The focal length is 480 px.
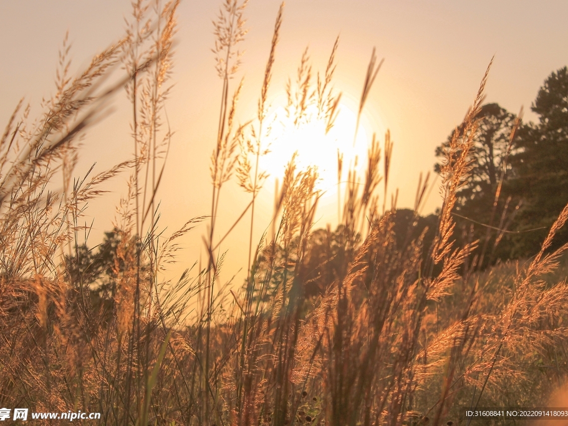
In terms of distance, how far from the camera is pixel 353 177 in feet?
4.85

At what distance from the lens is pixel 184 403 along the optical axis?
2.24m

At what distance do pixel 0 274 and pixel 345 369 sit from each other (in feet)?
4.26

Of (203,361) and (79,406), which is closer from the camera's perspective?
(79,406)

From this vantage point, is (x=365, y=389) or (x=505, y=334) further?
(x=505, y=334)

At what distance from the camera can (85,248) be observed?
2.44 metres

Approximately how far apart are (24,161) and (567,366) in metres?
2.97

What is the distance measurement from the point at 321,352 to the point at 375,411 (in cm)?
30

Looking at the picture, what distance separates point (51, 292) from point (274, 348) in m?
0.83

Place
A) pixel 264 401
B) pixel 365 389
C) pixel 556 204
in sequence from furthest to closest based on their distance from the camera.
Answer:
pixel 556 204 > pixel 264 401 > pixel 365 389

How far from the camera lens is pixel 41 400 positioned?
6.52 feet

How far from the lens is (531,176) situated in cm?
2183

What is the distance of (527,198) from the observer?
22.2 metres

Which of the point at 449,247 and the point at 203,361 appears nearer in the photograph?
the point at 449,247

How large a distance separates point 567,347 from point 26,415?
3.31 metres

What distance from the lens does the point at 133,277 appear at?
5.63 ft

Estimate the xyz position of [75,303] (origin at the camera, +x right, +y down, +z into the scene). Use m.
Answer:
(-0.91, 0.39, 2.10)

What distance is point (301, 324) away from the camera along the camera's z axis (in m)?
1.83

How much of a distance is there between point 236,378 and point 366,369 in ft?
1.81

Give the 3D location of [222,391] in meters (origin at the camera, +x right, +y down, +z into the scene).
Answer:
(-0.24, 0.71, 1.92)

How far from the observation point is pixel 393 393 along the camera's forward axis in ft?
4.73

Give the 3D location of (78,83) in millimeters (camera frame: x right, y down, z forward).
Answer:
(-495, -311, 1166)

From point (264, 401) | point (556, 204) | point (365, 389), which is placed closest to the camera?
point (365, 389)
